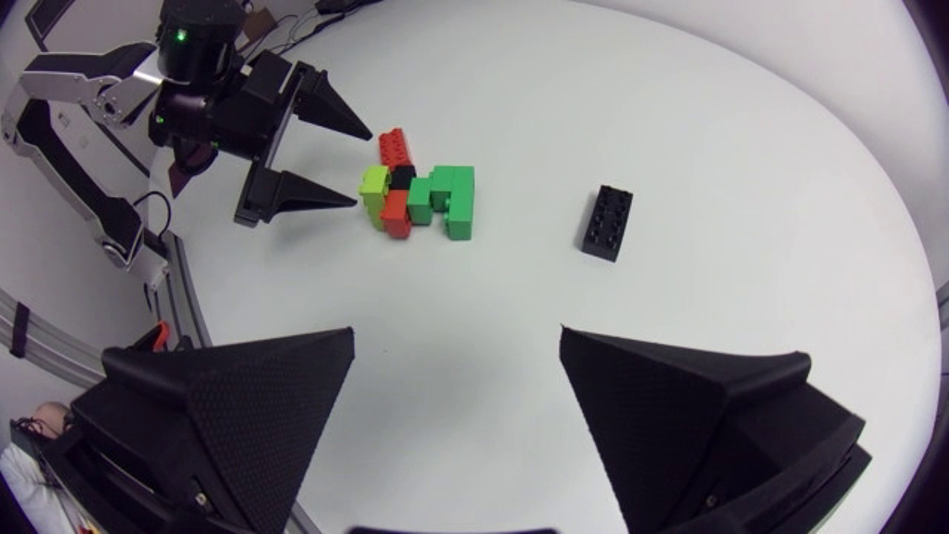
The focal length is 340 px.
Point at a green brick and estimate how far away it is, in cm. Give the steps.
Location: (420, 190)
Opposite edges: (420, 178), (420, 224)
Span in pixels = 224 - 178 = 46 px
Real span ≈ 4.3 cm
Depth = focal length · real span / span in pixels = 340 · 4.3 / 46 = 31.8 cm
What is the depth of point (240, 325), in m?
0.33
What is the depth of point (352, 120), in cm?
28.7
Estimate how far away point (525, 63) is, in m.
0.44
